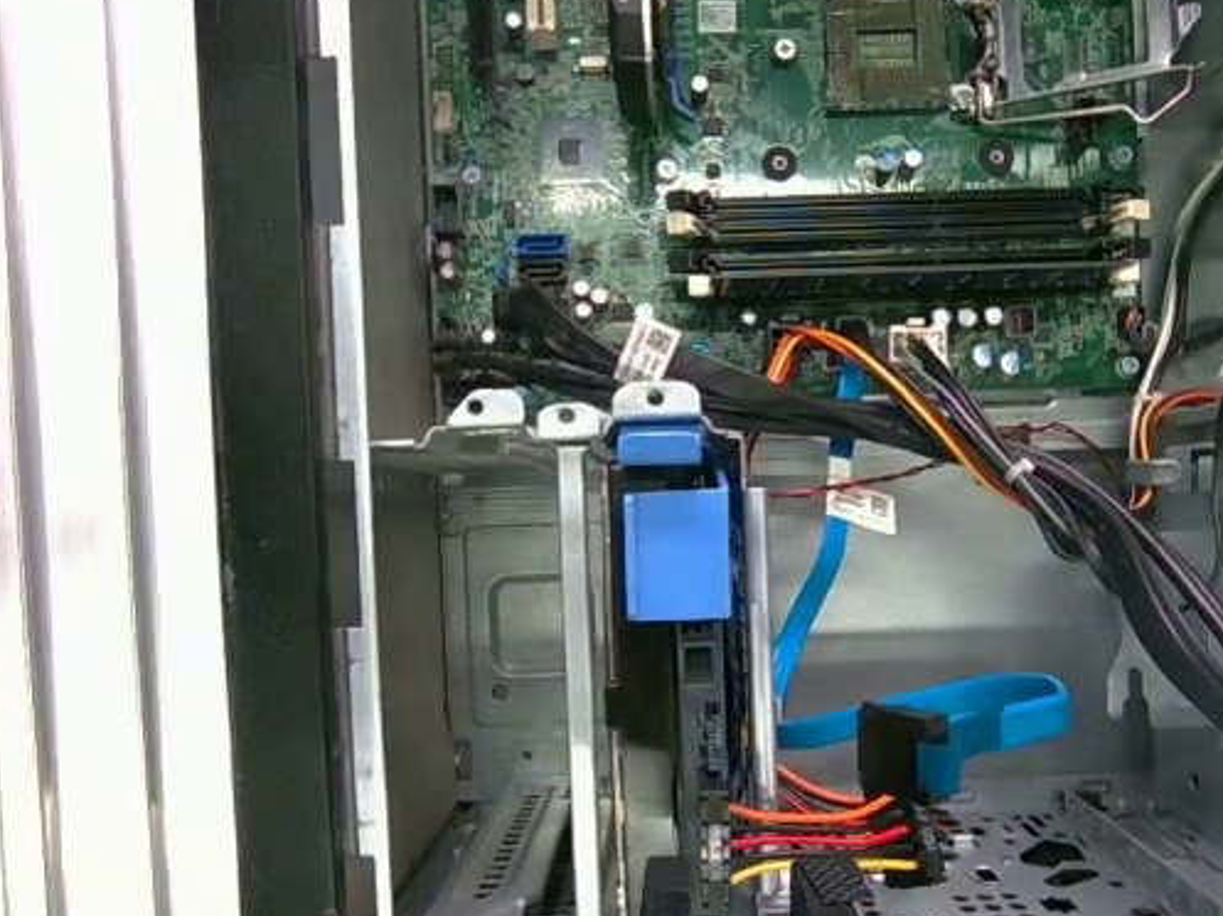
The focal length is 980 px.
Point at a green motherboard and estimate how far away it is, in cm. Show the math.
Location: (837, 97)
Edge pixels: (431, 157), (1138, 157)
Size in pixels = 1138 - 431 = 707 px
Actual size ~ 24.4 cm
Depth = focal length * actual size / size in pixels = 980 * 24.4 / 707 = 33.8 cm
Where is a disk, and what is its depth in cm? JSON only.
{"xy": [695, 739], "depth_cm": 20.4}
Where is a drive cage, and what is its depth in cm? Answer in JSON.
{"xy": [577, 663], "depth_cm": 20.1}
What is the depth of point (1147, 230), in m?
0.34
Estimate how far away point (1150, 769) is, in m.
0.35
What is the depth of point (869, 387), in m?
0.30
